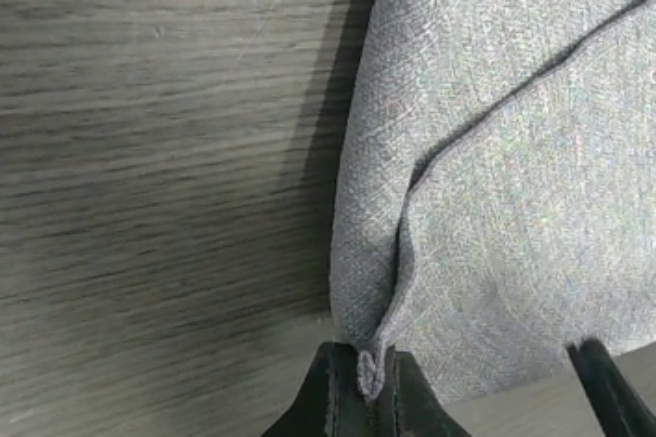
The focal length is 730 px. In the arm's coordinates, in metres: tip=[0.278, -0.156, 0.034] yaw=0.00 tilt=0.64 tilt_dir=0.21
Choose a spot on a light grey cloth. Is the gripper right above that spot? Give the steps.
Light grey cloth: at (640, 19)
Spot straight below the gripper: (326, 309)
Offset right in the image ≈ 0.090 m
Offset up in the image ≈ 0.041 m
Image right, in the arm's axes = (cos(yaw), sin(yaw)) = (cos(0.00), sin(0.00)) = (1.000, 0.000)
Image up, in the arm's axes = (-sin(yaw), cos(yaw)) = (0.000, 1.000)
Move = offset right * image right + offset up * image up = 0.090 * (1.000, 0.000) + 0.041 * (0.000, 1.000) = (0.090, 0.041) m
Target = tip + move = (0.278, -0.156) + (0.090, 0.041) = (0.368, -0.115) m
Distance to move = sqrt(0.090^2 + 0.041^2) = 0.099 m
Lined up (within 0.02 m)? 0.099 >= 0.02, so no
